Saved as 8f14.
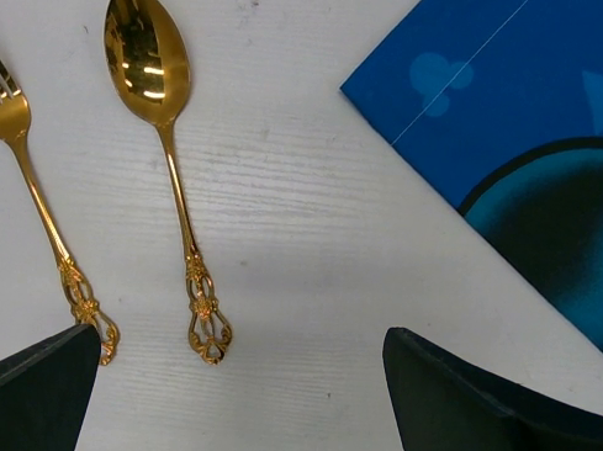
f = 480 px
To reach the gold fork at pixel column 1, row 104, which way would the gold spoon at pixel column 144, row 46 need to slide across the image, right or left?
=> Left.
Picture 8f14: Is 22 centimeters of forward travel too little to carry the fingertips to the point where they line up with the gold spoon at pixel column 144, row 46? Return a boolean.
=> False
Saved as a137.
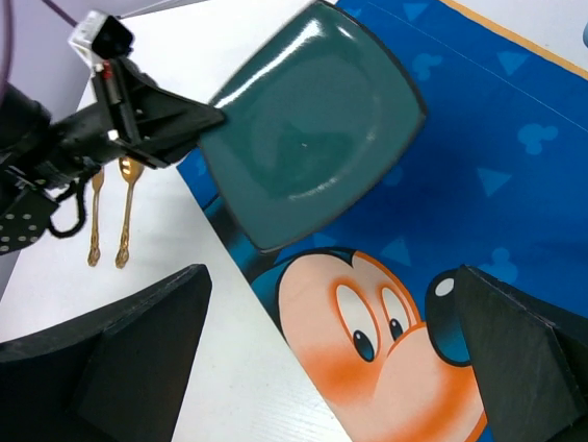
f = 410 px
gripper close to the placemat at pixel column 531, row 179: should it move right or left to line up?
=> Right.
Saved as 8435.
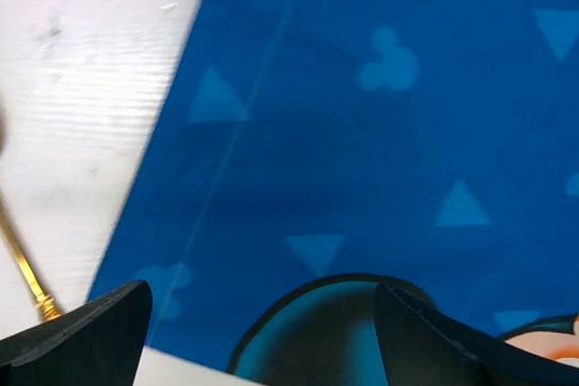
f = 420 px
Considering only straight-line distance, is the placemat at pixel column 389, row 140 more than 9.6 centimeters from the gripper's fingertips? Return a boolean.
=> True
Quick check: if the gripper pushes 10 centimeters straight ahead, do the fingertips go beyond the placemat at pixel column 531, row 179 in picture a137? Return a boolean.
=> False
